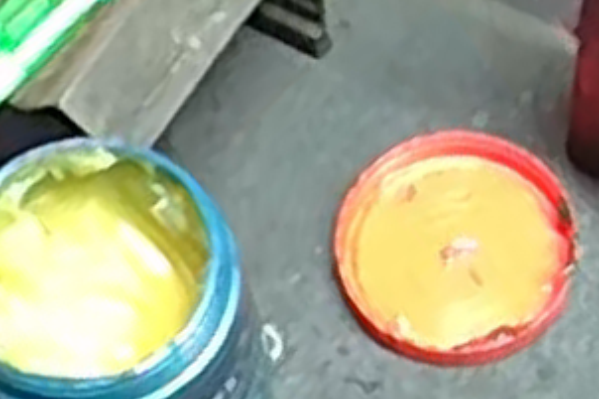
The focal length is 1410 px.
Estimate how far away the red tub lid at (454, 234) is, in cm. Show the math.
Edges: (330, 248), (577, 248)
True span ≈ 9.5 cm
Span in pixels = 577 − 330 = 247 px
Depth = focal length × true span / span in pixels = 1410 × 9.5 / 247 = 54.2 cm
